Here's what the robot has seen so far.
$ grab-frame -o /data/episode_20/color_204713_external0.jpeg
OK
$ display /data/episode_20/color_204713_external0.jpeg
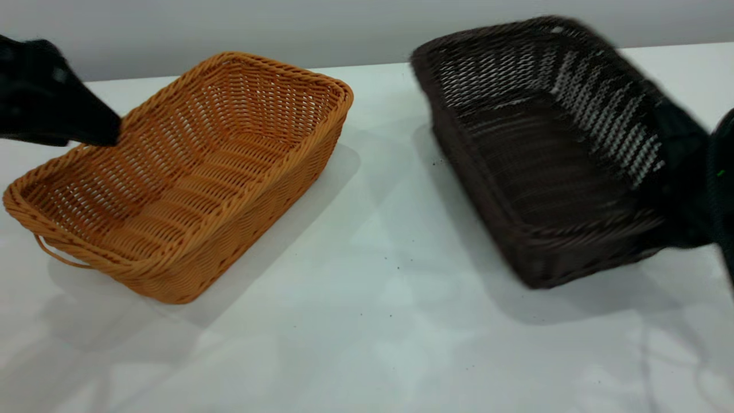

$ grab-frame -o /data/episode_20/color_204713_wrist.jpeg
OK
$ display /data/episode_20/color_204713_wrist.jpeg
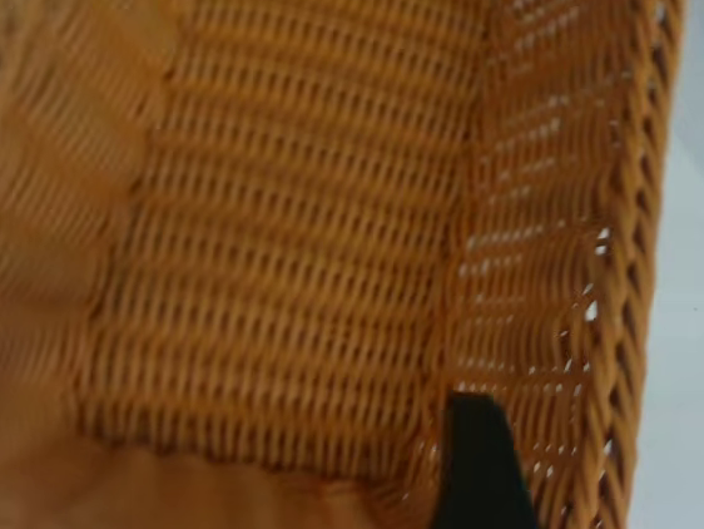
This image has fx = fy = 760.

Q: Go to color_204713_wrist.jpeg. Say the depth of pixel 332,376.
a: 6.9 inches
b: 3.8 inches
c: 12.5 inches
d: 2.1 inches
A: c
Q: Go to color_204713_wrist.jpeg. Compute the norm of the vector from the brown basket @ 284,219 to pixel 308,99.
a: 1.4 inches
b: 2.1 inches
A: b
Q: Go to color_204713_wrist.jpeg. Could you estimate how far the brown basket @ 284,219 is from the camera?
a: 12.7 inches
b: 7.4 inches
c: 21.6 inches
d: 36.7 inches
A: a
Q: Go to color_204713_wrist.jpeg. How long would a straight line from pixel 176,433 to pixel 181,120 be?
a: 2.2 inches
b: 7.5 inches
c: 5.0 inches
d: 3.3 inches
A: c
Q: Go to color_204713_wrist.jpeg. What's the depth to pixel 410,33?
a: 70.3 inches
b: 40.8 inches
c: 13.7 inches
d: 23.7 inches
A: c
